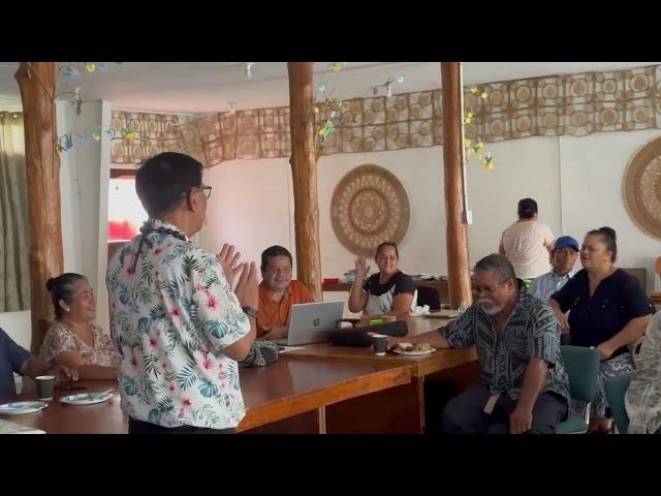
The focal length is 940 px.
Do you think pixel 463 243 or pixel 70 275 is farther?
pixel 463 243

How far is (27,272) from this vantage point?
8.51 metres

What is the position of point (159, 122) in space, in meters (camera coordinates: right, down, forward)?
(-1.92, -1.41, 10.50)

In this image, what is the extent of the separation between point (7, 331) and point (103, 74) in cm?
259

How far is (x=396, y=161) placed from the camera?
9.73 m

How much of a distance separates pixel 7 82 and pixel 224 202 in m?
3.96

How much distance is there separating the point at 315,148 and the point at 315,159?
0.37 ft

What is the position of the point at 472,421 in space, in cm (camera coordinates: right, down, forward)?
(67, 81, 439)

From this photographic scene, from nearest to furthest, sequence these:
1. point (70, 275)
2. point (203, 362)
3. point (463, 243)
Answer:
point (203, 362) → point (70, 275) → point (463, 243)

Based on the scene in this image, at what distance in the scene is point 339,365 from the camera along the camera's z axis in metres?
4.24

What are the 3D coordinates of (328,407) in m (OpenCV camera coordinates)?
(-0.01, 0.79, 4.65)

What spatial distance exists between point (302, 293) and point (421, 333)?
88 centimetres

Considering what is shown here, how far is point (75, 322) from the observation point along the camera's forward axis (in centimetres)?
453

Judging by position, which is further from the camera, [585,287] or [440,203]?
[440,203]

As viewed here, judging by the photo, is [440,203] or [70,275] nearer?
[70,275]

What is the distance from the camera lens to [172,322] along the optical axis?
261cm

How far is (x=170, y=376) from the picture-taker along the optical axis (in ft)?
8.57

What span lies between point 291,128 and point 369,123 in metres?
3.03

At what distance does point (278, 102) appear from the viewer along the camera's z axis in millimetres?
10055

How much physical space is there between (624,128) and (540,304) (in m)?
4.50

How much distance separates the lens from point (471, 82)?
890cm

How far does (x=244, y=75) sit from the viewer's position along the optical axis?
8117 mm

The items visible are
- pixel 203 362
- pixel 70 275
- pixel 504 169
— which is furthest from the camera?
pixel 504 169
